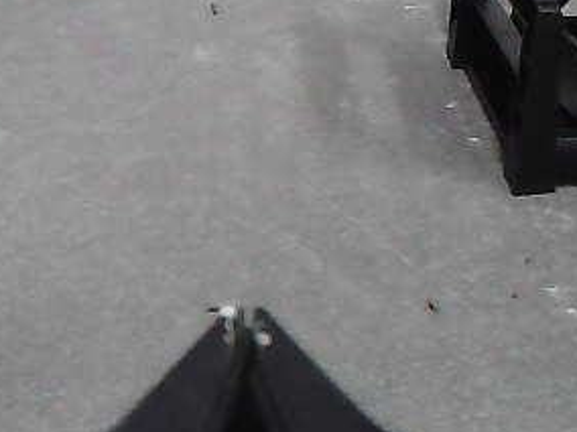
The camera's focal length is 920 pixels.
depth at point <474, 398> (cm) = 27.9
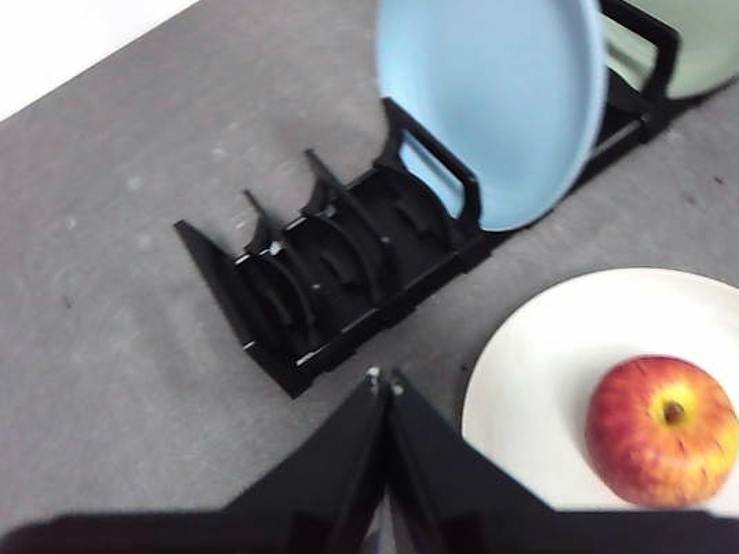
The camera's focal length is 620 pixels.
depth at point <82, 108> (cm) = 65.5
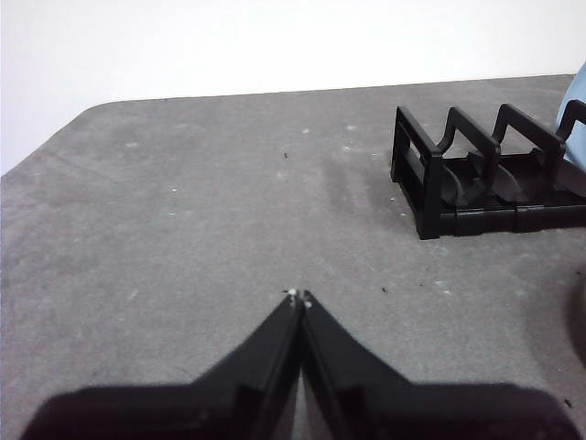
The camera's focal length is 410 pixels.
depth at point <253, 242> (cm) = 36.2
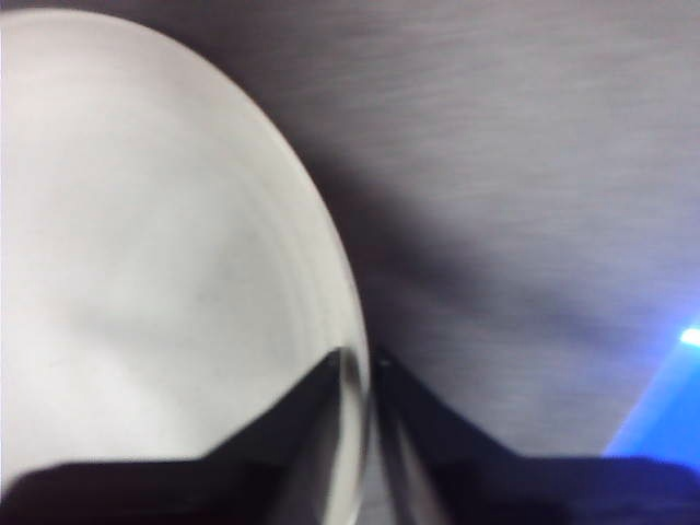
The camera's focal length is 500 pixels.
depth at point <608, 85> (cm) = 14.1
